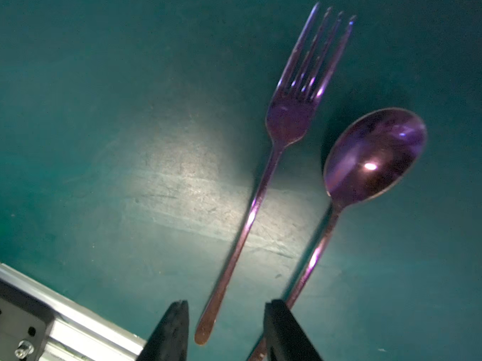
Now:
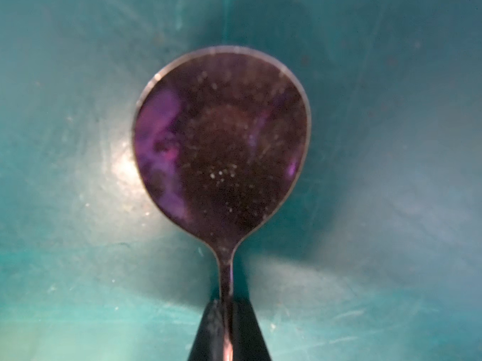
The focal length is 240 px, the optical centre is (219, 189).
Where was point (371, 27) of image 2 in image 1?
[429, 127]
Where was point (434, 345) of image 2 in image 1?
[425, 314]
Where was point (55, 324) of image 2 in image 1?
[197, 242]
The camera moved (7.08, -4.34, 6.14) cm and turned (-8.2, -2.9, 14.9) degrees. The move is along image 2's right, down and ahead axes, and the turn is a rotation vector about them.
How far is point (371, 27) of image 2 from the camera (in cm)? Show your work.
In image 1: (429, 127)
Lens distortion: small, but non-square pixels can throw off triangulation
Depth by eye ≈ 5.3 cm
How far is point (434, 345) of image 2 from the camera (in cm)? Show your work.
In image 1: (425, 314)
Lens distortion: small, but non-square pixels can throw off triangulation
Depth by eye ≈ 9.6 cm
